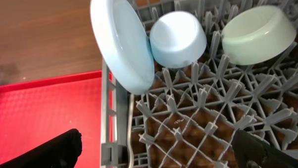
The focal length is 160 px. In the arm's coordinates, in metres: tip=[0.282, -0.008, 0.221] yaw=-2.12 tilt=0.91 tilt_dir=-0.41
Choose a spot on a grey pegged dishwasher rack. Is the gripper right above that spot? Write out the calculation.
Grey pegged dishwasher rack: at (198, 114)
Where the gripper would land: (177, 153)
Gap right in the image ≈ 0.044 m
Gap up in the image ≈ 0.072 m
Image right, in the arm's axes = (cos(yaw), sin(yaw)) = (cos(-2.12), sin(-2.12)) = (-0.522, -0.853)
Image up, in the arm's axes = (-sin(yaw), cos(yaw)) = (0.853, -0.522)
Move = gap right × image right + gap up × image up = 0.044 × (-0.522, -0.853) + 0.072 × (0.853, -0.522) = (0.038, -0.075) m
New position = tip + move = (0.282, -0.008) + (0.038, -0.075) = (0.320, -0.083) m
Length of the move = √(0.038² + (-0.075)²) = 0.084 m
Lined up (within 0.02 m)? 0.084 ≥ 0.02, so no
